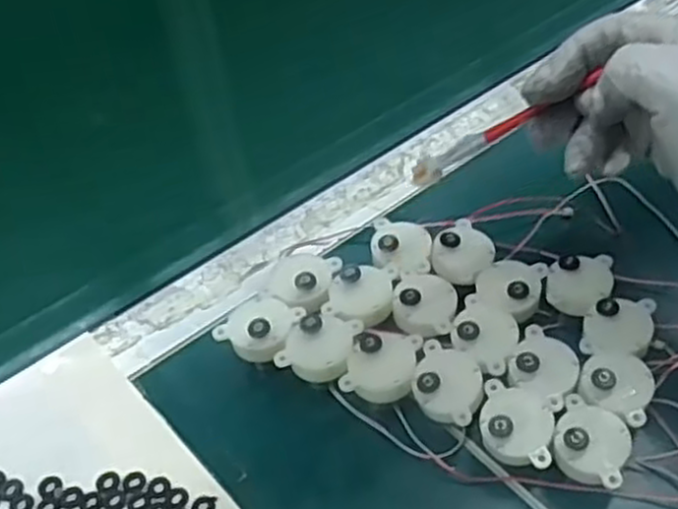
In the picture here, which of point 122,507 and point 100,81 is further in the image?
point 100,81

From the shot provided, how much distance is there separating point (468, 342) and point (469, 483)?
6.5 cm

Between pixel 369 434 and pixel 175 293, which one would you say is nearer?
pixel 369 434

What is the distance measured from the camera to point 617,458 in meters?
0.317

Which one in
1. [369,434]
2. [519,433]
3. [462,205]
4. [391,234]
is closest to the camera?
[519,433]

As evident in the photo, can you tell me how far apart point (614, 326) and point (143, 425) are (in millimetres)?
229

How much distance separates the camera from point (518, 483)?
13.33 inches

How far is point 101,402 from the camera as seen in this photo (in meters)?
0.386

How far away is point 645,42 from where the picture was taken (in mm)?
328

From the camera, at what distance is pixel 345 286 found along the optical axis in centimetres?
39.2

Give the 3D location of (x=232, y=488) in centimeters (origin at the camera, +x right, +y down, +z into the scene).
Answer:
(-4.8, 10.6, 35.0)

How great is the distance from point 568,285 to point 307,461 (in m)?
0.153

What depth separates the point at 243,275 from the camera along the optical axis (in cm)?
43.4

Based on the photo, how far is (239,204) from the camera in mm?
1061

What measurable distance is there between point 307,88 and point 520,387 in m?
1.447

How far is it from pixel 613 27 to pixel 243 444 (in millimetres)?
248

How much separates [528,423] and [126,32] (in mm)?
814

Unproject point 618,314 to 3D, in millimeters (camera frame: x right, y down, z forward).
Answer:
(134, 29, 364)

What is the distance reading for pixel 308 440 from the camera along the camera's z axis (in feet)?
1.191

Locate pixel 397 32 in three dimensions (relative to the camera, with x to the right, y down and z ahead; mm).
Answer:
(133, -496, 1783)

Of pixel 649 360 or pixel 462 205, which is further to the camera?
pixel 462 205

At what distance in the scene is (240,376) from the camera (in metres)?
0.392

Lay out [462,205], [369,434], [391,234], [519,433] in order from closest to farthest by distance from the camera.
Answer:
[519,433], [369,434], [391,234], [462,205]
